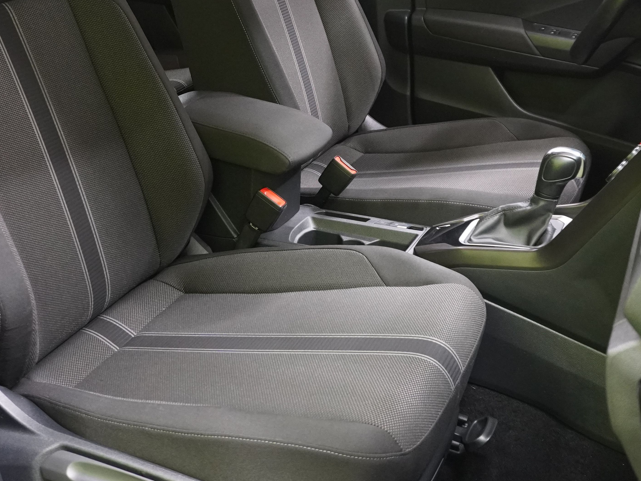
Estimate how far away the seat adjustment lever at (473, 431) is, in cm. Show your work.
Edge pixels: (452, 434), (494, 434)
True span ≈ 5.0 cm
Span in the image = 494 − 452 = 42 px
Focal length ≈ 910 px
Depth = focal length × true span / span in the image = 910 × 5.0 / 42 = 108.3 cm
